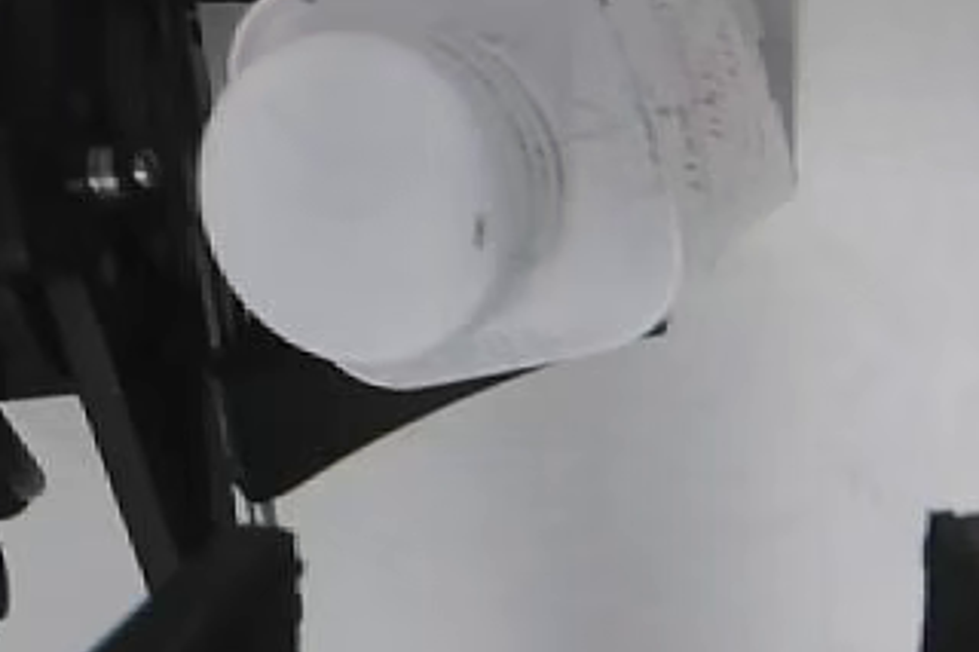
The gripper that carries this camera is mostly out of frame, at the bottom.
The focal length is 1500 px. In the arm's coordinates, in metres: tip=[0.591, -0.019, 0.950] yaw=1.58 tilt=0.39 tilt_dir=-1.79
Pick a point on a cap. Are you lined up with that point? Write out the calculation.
Cap: pixel (365, 206)
Where the gripper would land: (947, 160)
Offset right in the image ~ -0.046 m
Offset up in the image ~ 0.020 m (measured parallel to the ground, though from here the point appears below the landing spot)
Image right, in the arm's axes = (cos(yaw), sin(yaw)) = (cos(1.58), sin(1.58)) = (-0.009, 1.000)
Image up, in the arm's axes = (-sin(yaw), cos(yaw)) = (-1.000, -0.009)
Move = offset right * image right + offset up * image up = -0.046 * (-0.009, 1.000) + 0.020 * (-1.000, -0.009) = (-0.020, -0.046) m
New position = tip + move = (0.591, -0.019) + (-0.020, -0.046) = (0.571, -0.065) m
Distance to move = sqrt((-0.020)**2 + (-0.046)**2) = 0.050 m
Lined up (within 0.02 m)? 0.050 >= 0.02, so no
